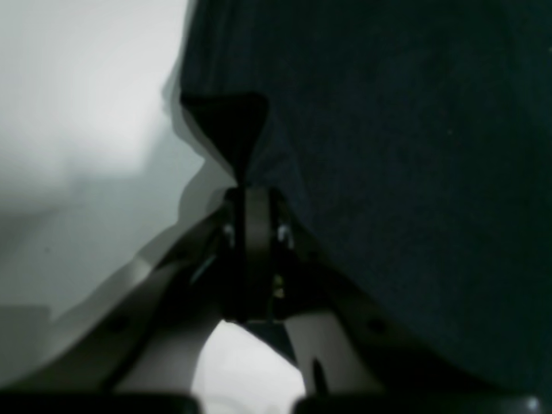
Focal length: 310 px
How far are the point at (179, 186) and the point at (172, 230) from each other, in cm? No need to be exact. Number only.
2
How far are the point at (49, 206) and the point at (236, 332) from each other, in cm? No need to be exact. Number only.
11
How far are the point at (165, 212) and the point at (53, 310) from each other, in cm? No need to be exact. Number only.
7
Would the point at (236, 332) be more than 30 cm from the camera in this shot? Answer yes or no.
no
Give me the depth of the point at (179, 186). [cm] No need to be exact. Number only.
15
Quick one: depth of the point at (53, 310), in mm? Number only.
132
